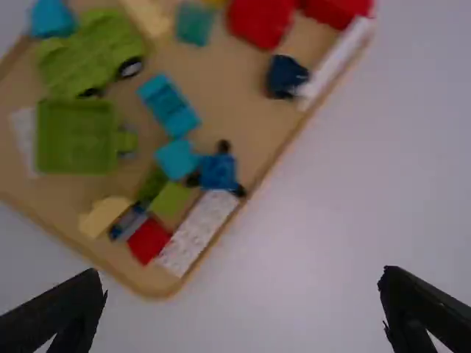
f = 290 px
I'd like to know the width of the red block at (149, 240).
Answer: 4 centimetres
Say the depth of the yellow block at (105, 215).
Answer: 26 centimetres
